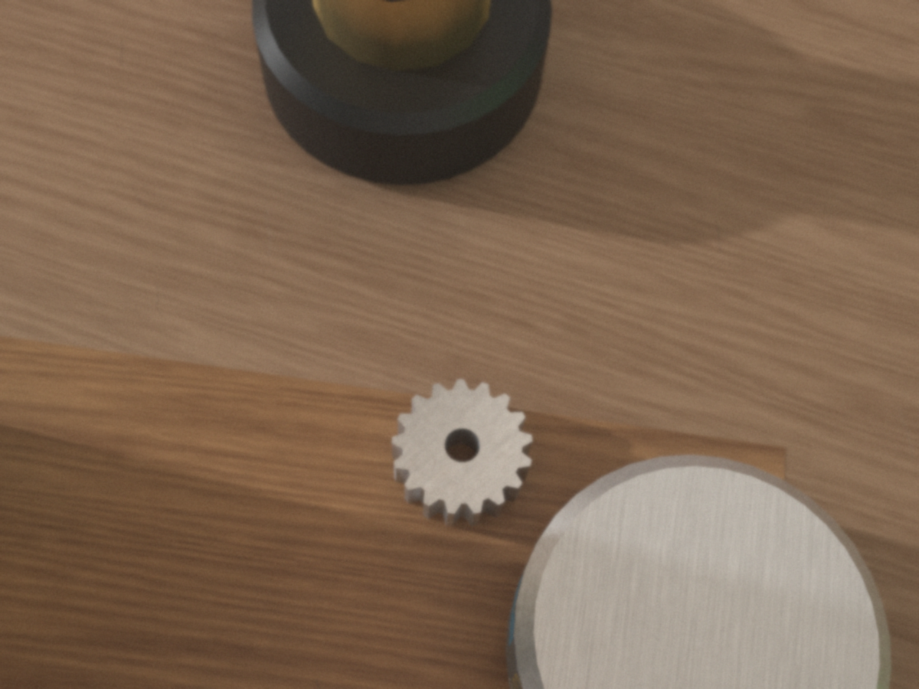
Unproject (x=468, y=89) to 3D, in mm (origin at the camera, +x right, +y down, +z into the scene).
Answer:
(2, -67, 331)

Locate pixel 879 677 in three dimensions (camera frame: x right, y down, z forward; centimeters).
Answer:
(9.3, 7.3, 27.9)

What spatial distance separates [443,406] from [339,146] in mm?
78

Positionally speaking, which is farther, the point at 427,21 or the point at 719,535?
the point at 427,21

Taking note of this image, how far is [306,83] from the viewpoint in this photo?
0.331 meters

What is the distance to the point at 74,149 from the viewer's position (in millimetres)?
360

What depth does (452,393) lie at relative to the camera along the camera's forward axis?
32.2cm

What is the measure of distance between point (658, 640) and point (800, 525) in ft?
0.142

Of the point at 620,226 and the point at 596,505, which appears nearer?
the point at 596,505

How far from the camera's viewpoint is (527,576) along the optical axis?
287 mm

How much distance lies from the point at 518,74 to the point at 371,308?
0.242ft

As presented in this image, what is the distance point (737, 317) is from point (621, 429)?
0.047 m

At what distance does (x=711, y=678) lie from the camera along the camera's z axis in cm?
27.7

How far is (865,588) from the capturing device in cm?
28.6

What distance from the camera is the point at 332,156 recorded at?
1.147ft

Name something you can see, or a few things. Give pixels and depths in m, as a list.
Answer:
- gear (472,429): 0.319 m

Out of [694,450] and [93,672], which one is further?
[694,450]

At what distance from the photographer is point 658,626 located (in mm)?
281
